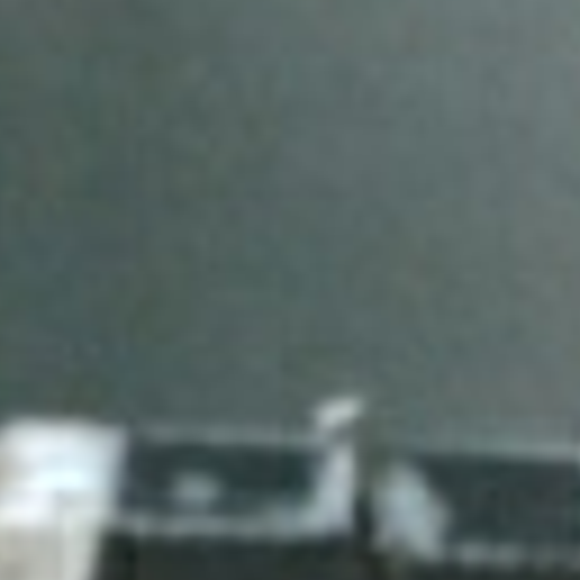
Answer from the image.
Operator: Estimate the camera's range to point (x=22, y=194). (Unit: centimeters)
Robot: Approximately 23.3 centimeters
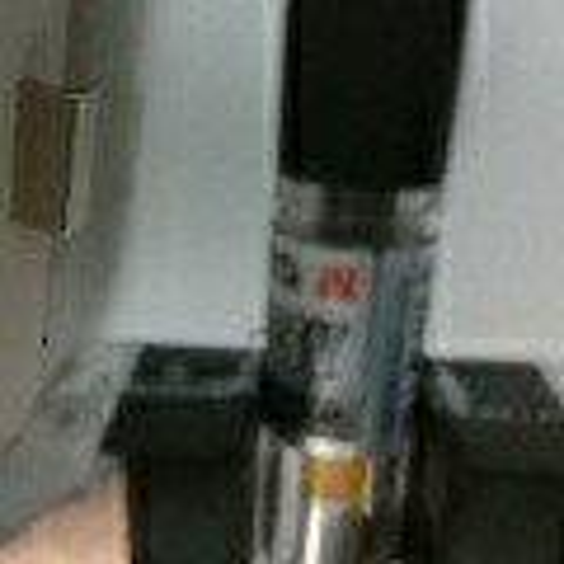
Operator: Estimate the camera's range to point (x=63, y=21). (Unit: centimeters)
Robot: Approximately 18.4 centimeters
